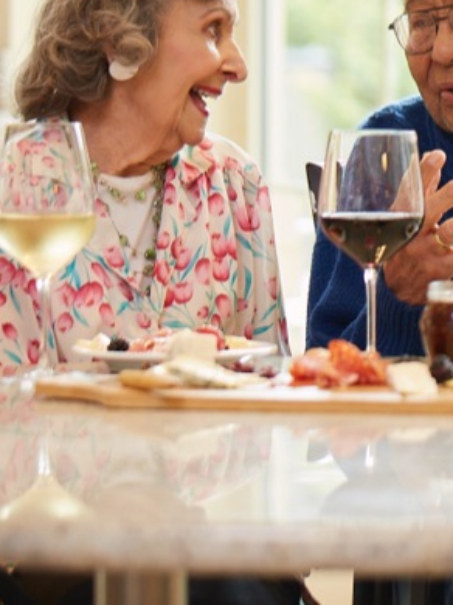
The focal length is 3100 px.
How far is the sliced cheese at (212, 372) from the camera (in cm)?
271.9
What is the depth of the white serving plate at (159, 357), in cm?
283.6
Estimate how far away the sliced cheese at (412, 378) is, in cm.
270.0
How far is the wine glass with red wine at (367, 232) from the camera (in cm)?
273.7
